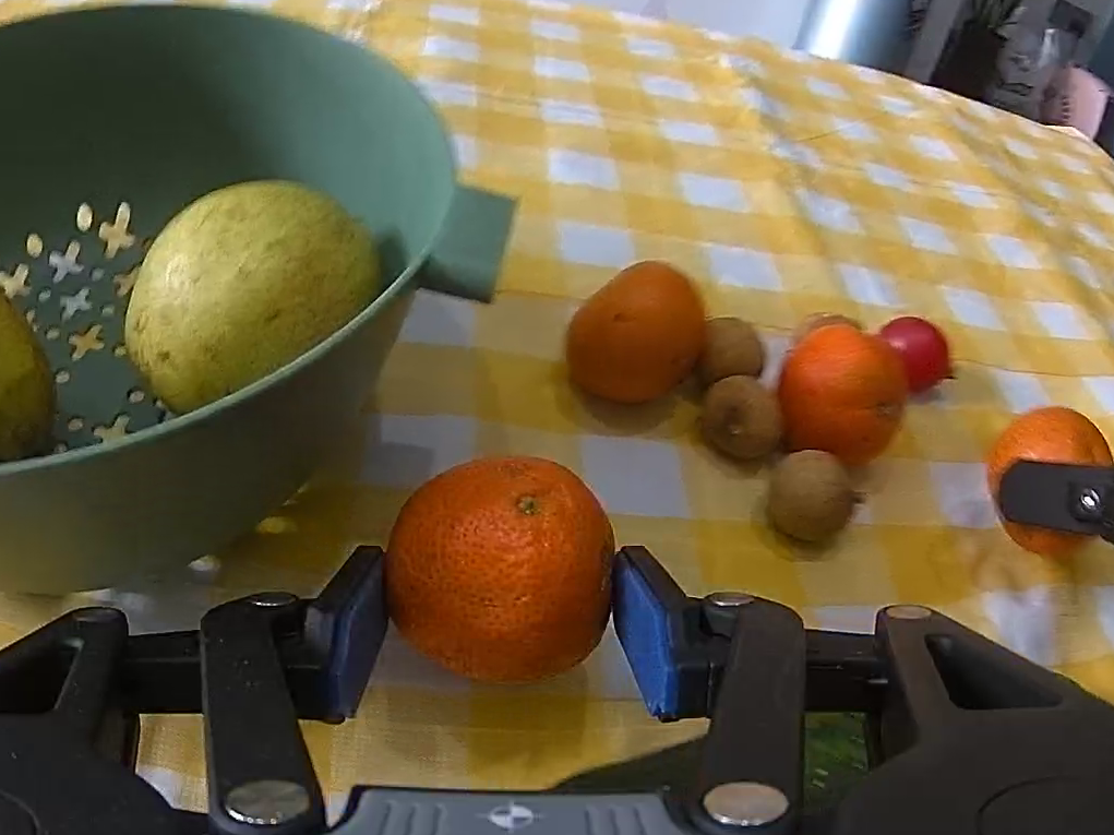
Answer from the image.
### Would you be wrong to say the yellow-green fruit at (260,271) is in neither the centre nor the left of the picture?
yes

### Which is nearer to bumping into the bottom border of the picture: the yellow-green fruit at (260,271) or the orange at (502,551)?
the orange

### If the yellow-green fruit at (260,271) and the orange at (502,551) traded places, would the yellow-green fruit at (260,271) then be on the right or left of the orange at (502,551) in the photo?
right

